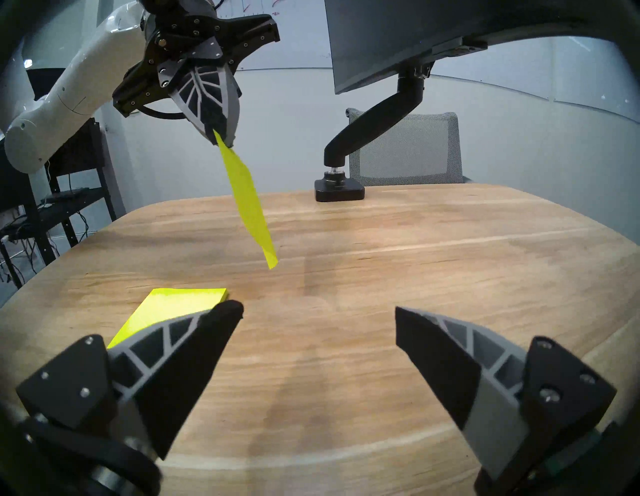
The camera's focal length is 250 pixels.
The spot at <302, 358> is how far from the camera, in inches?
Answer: 6.3 in
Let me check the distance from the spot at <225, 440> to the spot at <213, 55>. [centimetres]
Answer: 24.0 cm
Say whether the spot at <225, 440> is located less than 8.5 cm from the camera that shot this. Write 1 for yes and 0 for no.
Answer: 0
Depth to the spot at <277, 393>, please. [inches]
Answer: 5.4 in
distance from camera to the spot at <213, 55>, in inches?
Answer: 5.9 in
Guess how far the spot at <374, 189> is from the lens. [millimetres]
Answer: 546 mm
